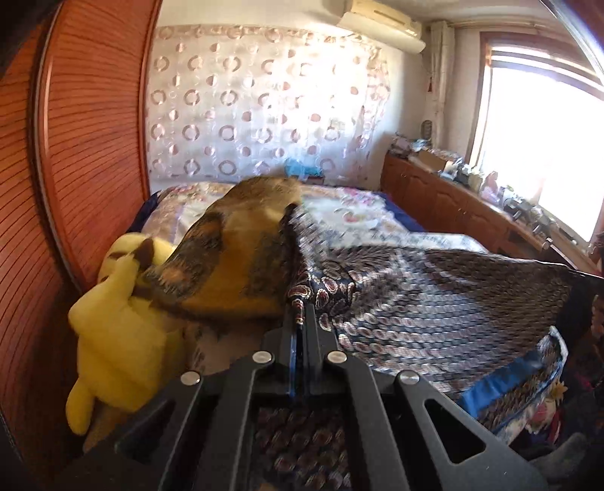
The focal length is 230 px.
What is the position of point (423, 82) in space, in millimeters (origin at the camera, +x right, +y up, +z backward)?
(1285, 1748, -1678)

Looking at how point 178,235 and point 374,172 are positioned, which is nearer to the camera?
point 178,235

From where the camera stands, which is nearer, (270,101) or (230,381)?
(230,381)

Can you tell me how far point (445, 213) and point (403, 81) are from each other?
4.617ft

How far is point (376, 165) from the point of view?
7.044ft

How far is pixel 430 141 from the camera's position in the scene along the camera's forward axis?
1810 millimetres

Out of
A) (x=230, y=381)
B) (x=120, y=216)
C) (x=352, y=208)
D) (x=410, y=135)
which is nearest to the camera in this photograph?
(x=230, y=381)

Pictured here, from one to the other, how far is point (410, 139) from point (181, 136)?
202.4 centimetres

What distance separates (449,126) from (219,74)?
2.068 metres

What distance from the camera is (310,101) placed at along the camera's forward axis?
1.672 meters

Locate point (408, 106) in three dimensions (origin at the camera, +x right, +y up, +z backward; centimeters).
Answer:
(109.8, 146.6, -183.5)

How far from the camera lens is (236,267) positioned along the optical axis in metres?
0.253

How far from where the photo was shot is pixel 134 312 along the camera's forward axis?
0.298 metres

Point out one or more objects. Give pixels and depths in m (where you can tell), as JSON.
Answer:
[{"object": "brown cloth", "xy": [234, 264], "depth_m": 0.256}, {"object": "patterned garment", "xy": [434, 302]}, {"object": "yellow plush toy", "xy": [117, 325], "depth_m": 0.254}]

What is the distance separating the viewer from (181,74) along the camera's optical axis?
125.6 centimetres

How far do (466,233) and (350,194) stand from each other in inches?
34.26

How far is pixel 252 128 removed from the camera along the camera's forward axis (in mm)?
1703

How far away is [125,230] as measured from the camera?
759 millimetres
